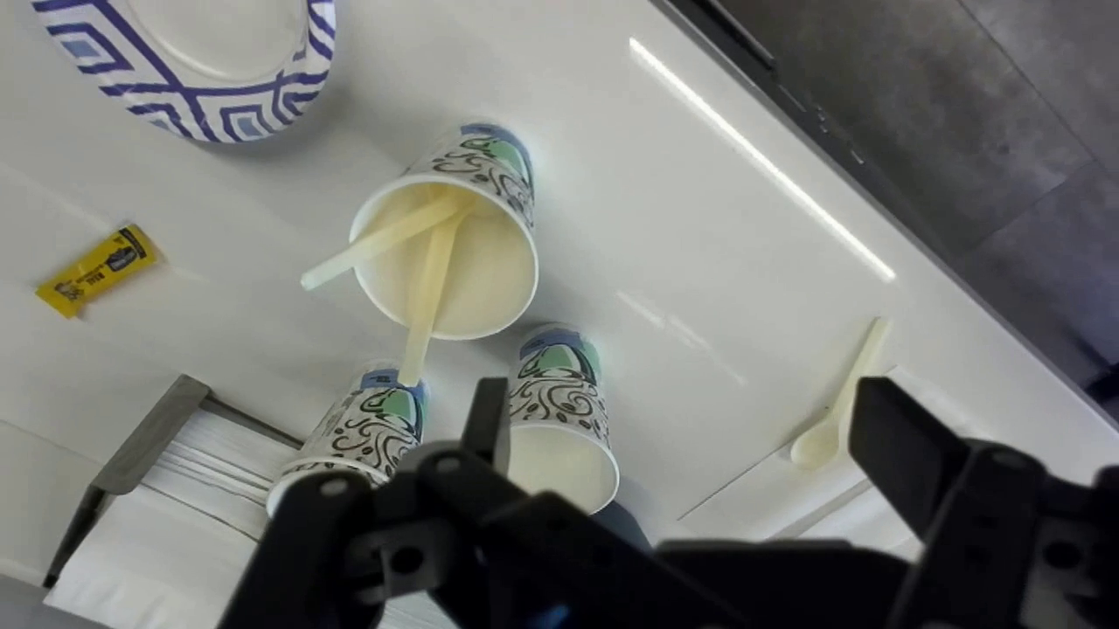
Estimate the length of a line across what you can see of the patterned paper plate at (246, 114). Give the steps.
True span ≈ 13.0 cm
Edge pixels: (79, 72), (329, 72)
Span in the image = 329 − 79 = 250 px
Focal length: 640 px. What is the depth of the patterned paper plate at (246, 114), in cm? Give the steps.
Distance = focal length × true span / span in the image = 640 × 13.0 / 250 = 33.3 cm
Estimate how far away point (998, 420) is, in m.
0.47
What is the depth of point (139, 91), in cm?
33.9
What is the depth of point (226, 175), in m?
0.40
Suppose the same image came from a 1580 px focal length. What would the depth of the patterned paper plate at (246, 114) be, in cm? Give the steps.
Distance = focal length × true span / span in the image = 1580 × 13.0 / 250 = 82.2 cm
